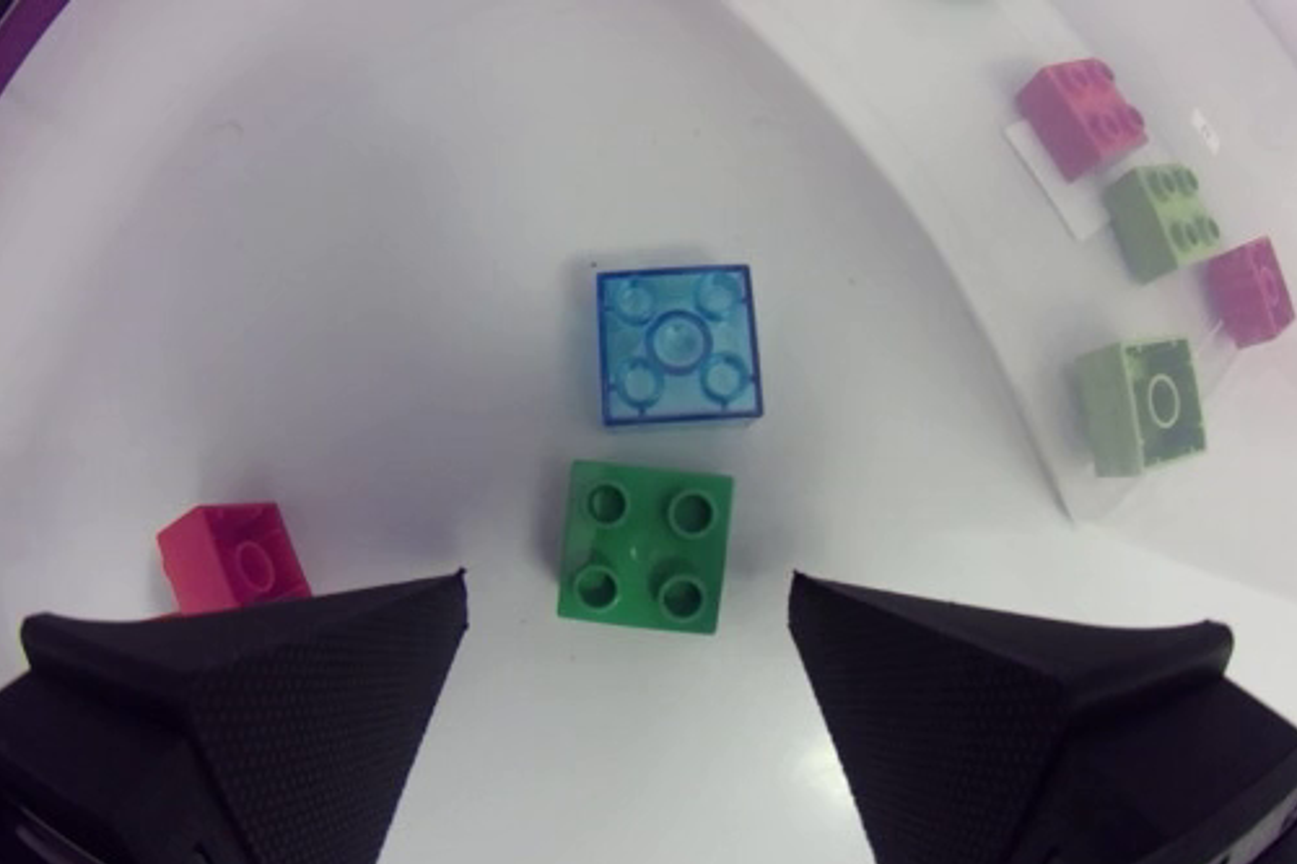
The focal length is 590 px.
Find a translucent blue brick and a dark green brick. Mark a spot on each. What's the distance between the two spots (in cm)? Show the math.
Translucent blue brick: pixel (675, 341), depth ~ 11.5 cm
Dark green brick: pixel (649, 546), depth ~ 11.1 cm
Gap in the image plane ~ 4.0 cm
Depth gap = 11.5 - 11.1 = 0.4 cm
Straight-line distance = sqrt(gap in the image plane**2 + depth gap**2) = sqrt(4.0**2 + 0.4**2) = 4.0 cm
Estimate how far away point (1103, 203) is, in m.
0.13
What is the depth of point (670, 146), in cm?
13.6
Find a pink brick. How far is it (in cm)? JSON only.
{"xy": [1082, 115], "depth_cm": 11.1}
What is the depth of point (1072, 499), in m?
0.12
